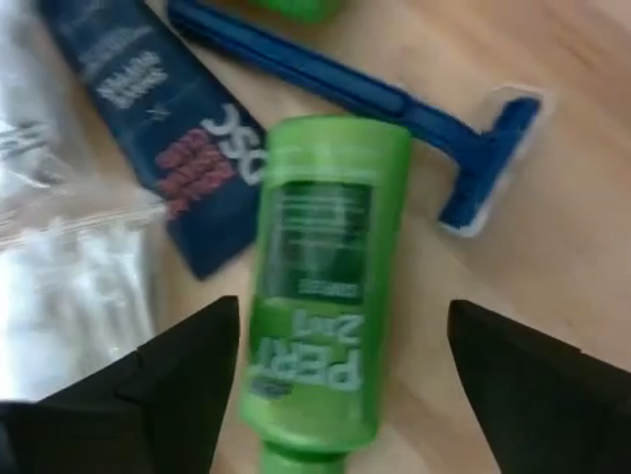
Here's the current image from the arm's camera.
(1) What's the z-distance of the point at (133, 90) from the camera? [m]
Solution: About 0.12 m from the camera.
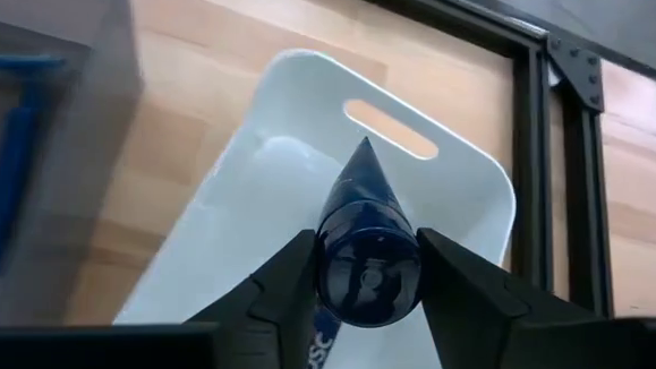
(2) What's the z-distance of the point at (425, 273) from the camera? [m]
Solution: About 0.10 m from the camera.
